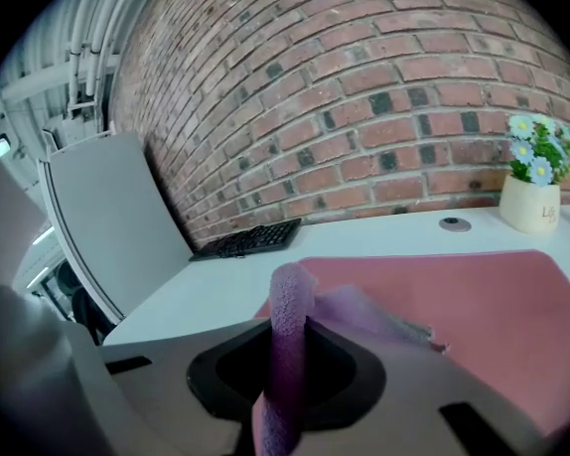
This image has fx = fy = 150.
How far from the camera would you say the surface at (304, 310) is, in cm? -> roughly 9 centimetres
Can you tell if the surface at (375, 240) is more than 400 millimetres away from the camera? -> no
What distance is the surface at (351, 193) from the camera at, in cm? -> roughly 33 centimetres
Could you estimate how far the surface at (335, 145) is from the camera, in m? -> roughly 0.30 metres
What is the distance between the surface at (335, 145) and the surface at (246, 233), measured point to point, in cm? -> roughly 34 centimetres
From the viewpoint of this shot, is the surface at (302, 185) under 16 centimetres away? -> no
